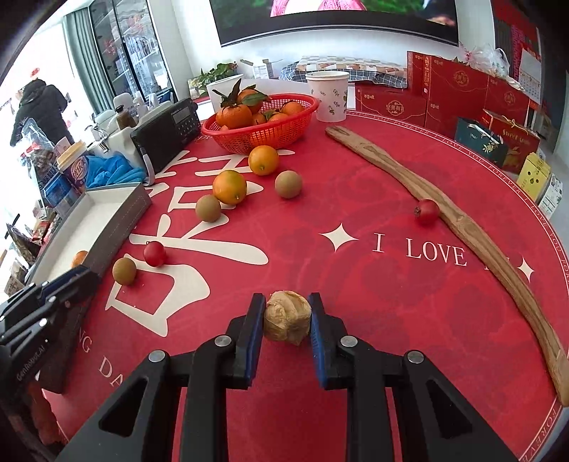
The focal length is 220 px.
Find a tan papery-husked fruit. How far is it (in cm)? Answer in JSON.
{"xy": [287, 319], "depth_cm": 9.6}
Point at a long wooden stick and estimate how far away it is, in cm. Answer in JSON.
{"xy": [462, 227], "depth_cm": 13.9}
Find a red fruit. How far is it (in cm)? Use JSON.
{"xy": [426, 211], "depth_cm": 14.7}
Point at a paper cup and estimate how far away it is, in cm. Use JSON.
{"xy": [327, 93], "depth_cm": 27.3}
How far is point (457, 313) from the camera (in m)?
0.108
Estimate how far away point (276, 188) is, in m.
0.195
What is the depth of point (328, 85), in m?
0.259
